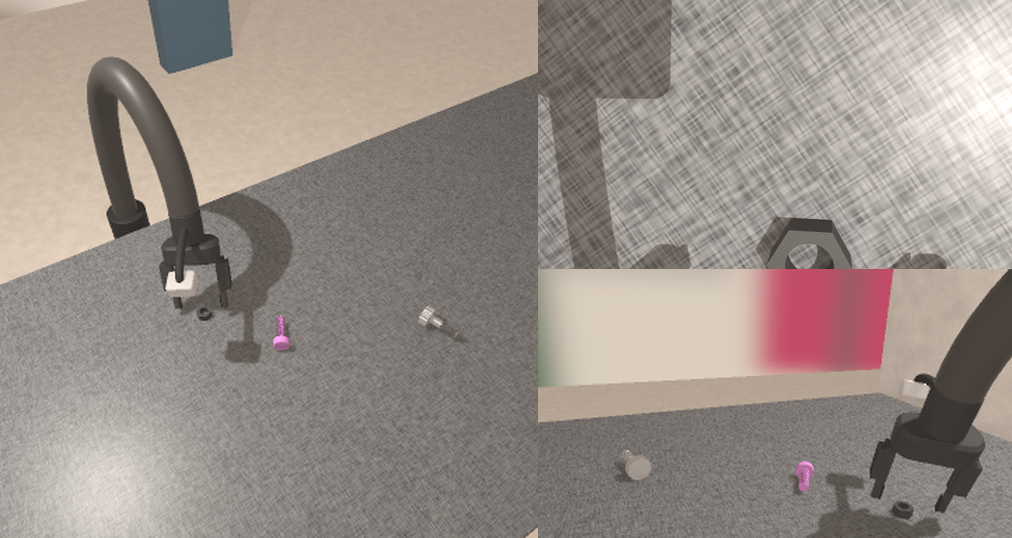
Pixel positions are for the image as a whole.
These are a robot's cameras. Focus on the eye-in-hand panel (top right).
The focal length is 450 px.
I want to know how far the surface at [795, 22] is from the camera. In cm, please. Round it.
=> 16 centimetres.
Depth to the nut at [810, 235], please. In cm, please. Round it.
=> 15 centimetres.
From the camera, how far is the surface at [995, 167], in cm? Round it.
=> 16 centimetres.
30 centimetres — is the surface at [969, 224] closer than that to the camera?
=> Yes.
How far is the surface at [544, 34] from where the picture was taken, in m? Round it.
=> 0.17 metres.
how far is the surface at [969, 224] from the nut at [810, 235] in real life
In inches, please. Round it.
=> 2 inches.
